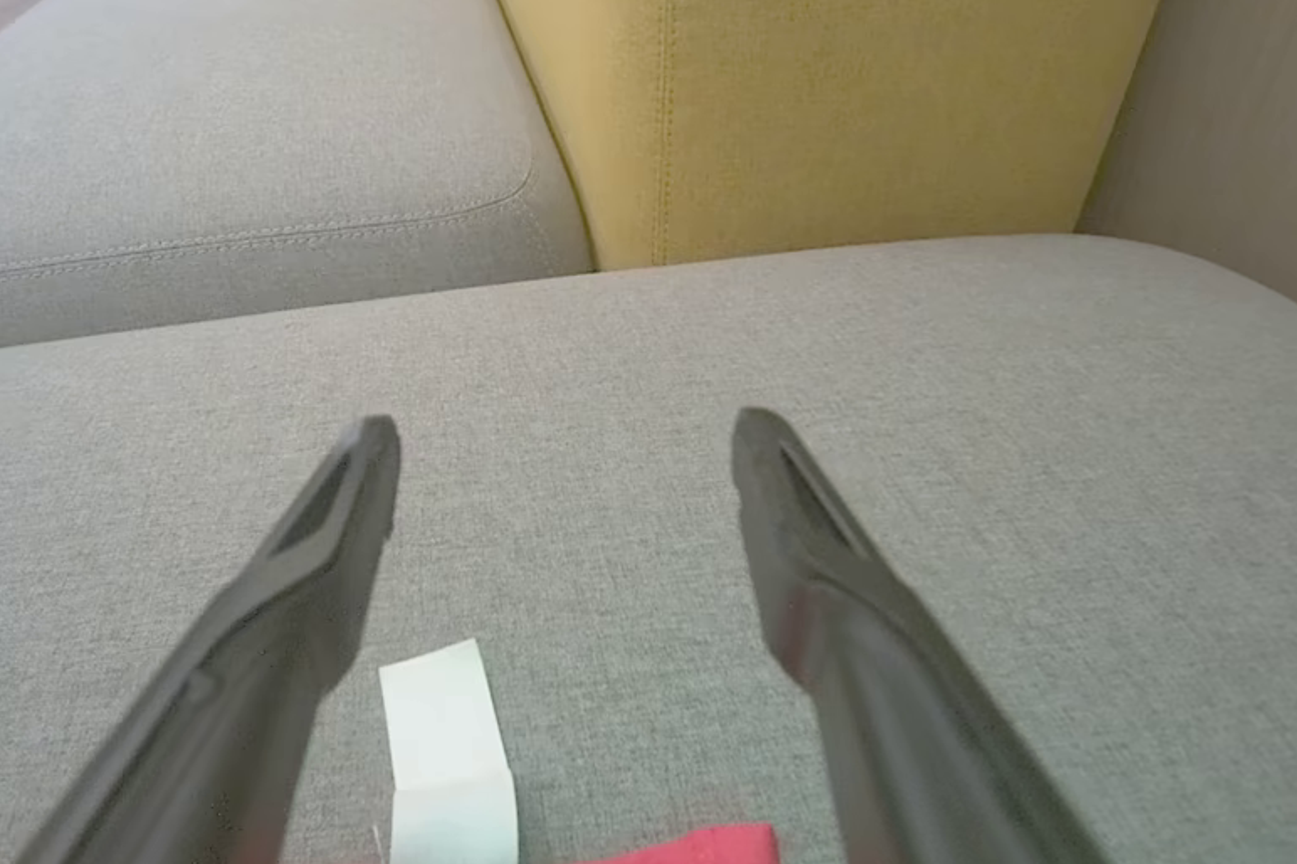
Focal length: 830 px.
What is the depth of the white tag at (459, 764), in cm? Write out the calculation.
True span ≈ 2.6 cm
Endpoints: (392, 767), (508, 763)
Span in pixels = √((508 − 392)² + (767 − 763)²) = 116 px
Depth = focal length × true span / span in pixels = 830 × 2.6 / 116 = 18.6 cm
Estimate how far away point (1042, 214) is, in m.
0.511
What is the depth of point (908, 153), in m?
0.467
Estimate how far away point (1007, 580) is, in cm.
22.4
